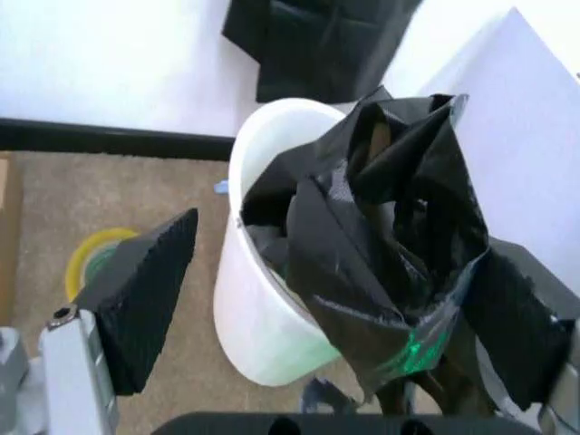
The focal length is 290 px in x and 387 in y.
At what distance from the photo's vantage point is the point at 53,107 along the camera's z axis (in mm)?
424

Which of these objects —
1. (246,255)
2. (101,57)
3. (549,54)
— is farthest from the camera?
(549,54)

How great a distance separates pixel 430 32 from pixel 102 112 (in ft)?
1.917

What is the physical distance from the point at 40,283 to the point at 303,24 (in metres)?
0.452

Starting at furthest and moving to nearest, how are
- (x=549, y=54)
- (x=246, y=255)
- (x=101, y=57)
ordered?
(x=549, y=54) → (x=101, y=57) → (x=246, y=255)

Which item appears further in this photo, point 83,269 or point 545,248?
point 545,248

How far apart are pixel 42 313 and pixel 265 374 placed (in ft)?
1.021

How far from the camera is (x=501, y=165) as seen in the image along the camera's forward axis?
60.2 cm

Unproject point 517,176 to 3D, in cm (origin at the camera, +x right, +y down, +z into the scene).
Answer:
(44.5, -6.2, 57.6)

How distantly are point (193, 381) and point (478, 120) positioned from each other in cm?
67.9

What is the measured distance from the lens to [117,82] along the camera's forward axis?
0.437 metres

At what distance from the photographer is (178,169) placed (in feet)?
1.834

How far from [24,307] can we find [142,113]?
0.266 meters

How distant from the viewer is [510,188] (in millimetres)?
588

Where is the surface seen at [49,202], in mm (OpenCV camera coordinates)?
(-371, -18, 446)

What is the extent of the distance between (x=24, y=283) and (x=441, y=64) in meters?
0.770

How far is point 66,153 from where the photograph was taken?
482mm

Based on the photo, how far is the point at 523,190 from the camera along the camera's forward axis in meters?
0.568

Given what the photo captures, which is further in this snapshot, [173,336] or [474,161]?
[474,161]

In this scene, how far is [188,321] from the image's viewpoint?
0.458 metres

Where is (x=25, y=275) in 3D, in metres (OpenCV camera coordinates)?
(-0.369, 0.059, 0.404)

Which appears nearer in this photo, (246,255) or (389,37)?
(246,255)

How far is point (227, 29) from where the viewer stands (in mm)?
411
